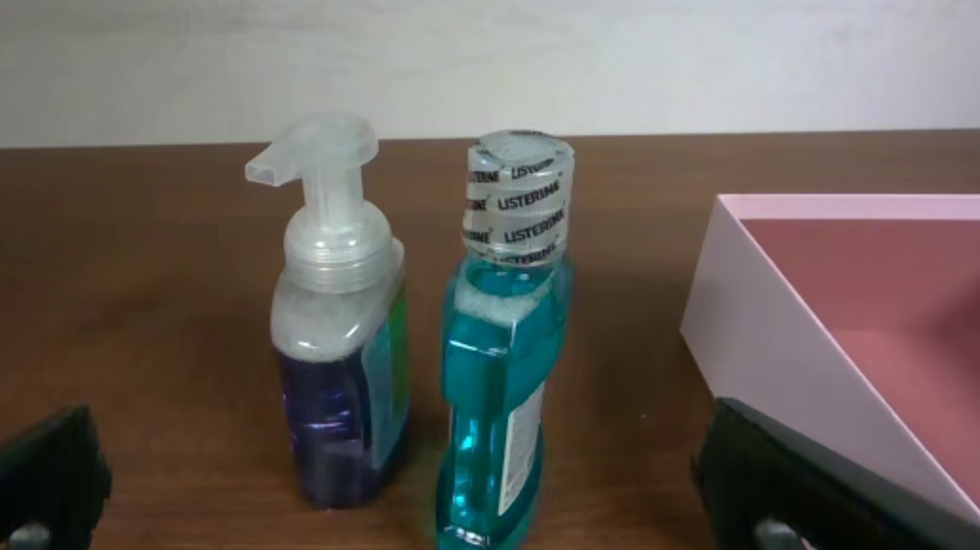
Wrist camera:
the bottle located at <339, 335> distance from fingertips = 13cm
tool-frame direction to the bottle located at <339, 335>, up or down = down
